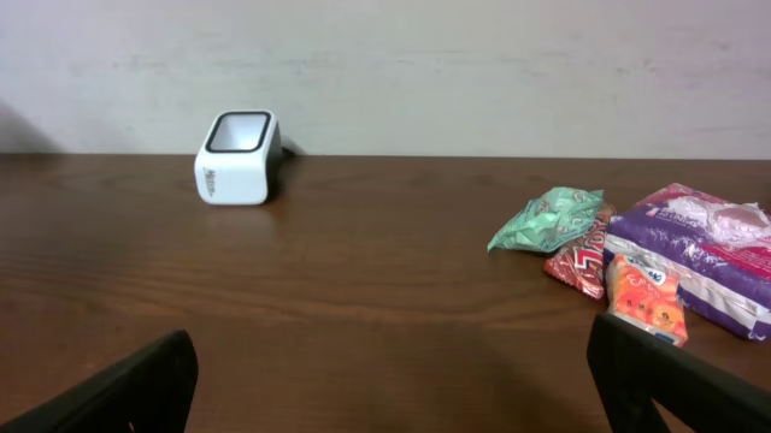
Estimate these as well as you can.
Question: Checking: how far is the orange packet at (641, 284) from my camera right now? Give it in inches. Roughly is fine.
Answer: roughly 12in

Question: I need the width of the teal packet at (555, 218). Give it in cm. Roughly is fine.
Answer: roughly 5cm

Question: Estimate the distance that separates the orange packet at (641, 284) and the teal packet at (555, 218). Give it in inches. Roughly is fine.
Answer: roughly 4in

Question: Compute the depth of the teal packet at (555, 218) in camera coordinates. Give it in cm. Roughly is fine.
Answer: roughly 37cm

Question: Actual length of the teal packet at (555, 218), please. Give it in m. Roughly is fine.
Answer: roughly 0.11m

